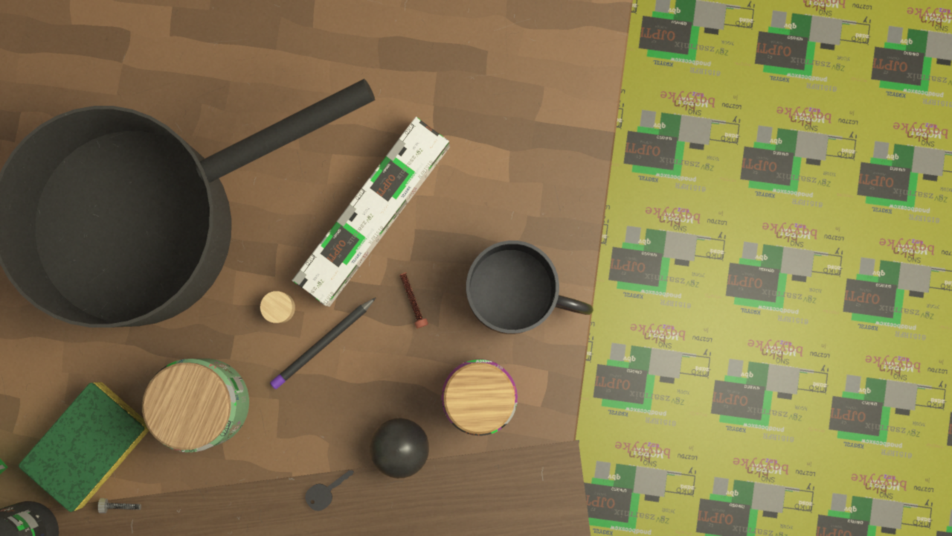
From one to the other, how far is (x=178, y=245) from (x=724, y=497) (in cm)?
121.5

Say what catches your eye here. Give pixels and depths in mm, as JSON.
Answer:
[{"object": "box", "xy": [372, 212], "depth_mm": 1361}, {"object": "bolt", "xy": [107, 505], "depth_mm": 1378}]

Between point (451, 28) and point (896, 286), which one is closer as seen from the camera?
point (451, 28)

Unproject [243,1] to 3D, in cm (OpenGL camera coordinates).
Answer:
(-22.9, 26.2, -141.7)

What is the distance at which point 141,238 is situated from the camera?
4.592 ft

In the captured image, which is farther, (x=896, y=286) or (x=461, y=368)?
(x=896, y=286)

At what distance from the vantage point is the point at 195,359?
4.315 ft

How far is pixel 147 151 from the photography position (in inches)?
55.29

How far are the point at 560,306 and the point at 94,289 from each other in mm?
452

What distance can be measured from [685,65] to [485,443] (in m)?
1.14

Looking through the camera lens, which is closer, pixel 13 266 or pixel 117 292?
pixel 13 266

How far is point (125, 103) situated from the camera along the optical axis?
141.1 cm

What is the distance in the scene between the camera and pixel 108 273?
1.40 meters

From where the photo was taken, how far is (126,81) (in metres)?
1.41

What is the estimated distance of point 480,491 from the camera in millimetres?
1388

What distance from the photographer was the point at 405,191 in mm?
1363

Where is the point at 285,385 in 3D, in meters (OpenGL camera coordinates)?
(-0.184, -0.114, -1.395)

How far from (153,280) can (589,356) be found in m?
1.07
